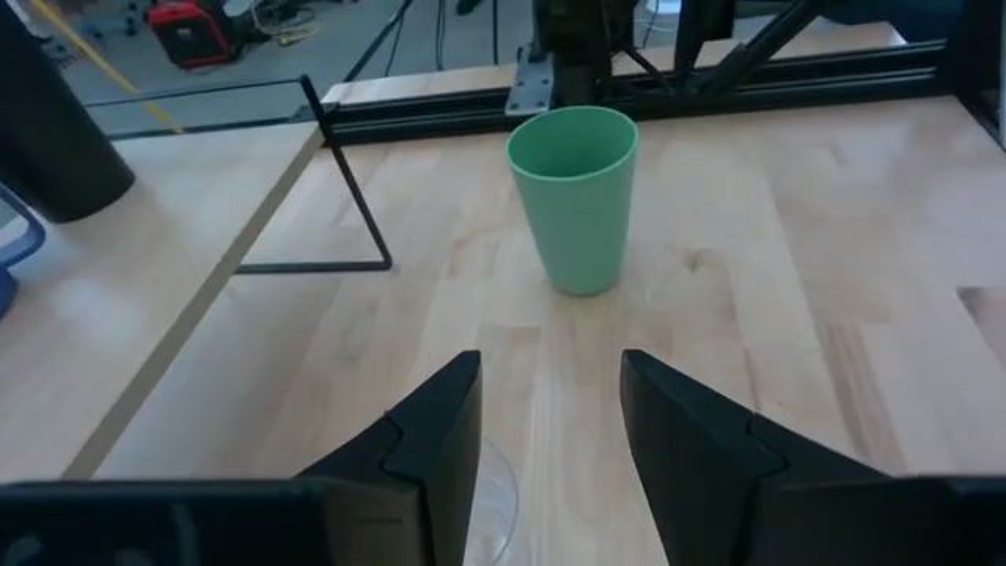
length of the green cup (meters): 0.132
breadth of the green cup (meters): 0.072
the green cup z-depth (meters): 0.311
